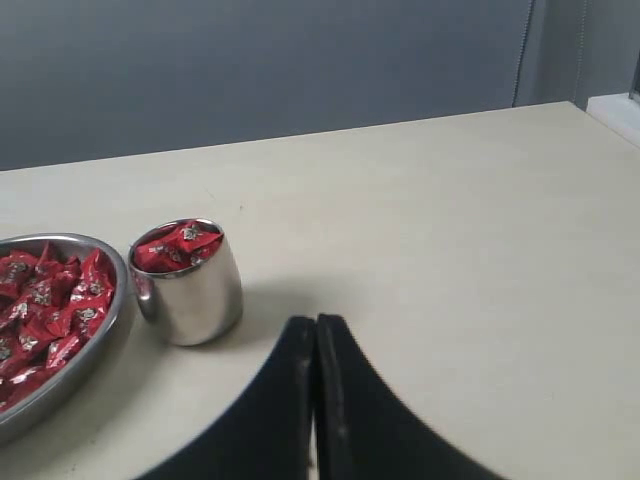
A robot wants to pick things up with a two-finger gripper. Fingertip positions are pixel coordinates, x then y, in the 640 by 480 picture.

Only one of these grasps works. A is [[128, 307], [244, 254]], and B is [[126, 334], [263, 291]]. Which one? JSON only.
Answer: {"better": "A", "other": "slips"}

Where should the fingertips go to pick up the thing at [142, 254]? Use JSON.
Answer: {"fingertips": [[120, 293], [244, 252]]}

